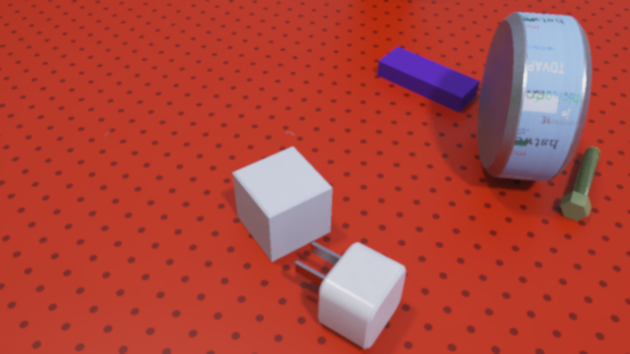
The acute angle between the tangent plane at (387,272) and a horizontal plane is 0°.
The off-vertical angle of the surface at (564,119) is 26°.
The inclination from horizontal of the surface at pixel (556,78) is 42°.
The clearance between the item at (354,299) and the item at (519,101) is 80 millimetres.
